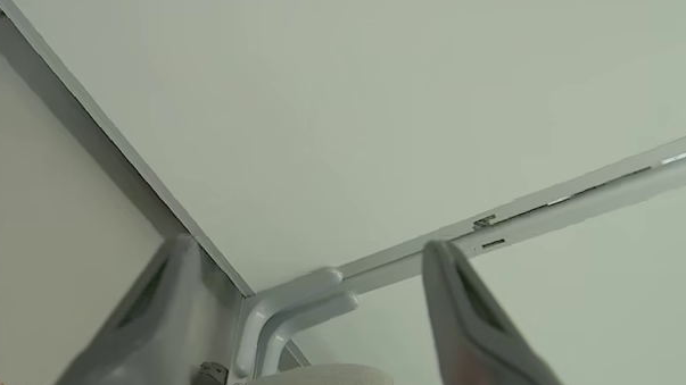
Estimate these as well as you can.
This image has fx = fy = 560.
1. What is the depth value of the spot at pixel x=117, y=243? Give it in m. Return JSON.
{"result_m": 0.798}
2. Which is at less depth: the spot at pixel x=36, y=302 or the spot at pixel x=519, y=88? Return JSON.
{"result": "spot at pixel x=36, y=302"}
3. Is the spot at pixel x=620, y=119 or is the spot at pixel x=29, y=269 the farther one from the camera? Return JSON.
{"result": "spot at pixel x=620, y=119"}
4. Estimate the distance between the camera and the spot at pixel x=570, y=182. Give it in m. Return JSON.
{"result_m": 0.837}
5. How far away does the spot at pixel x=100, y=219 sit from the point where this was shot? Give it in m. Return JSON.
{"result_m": 0.785}
